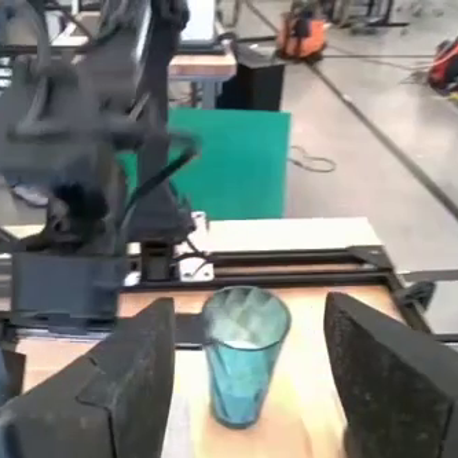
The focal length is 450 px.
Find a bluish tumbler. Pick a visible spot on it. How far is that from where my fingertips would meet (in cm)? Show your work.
Where the fingertips would meet: pixel (244, 323), depth ≈ 10.9 cm
Bluish tumbler: pixel (244, 350), depth ≈ 42.5 cm
Ahead = object depth − fingertip depth = 42.5 − 10.9 = 31.6 cm
Right of the fingertips ≈ 3.0 cm
Down from the fingertips ≈ 7.9 cm
Distance = √(ahead² + right² + down²) = √(31.6² + 3.0² + 7.9²) = 32.7 cm
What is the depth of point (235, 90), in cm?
290.0
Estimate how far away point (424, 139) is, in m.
3.322
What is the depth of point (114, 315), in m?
0.290
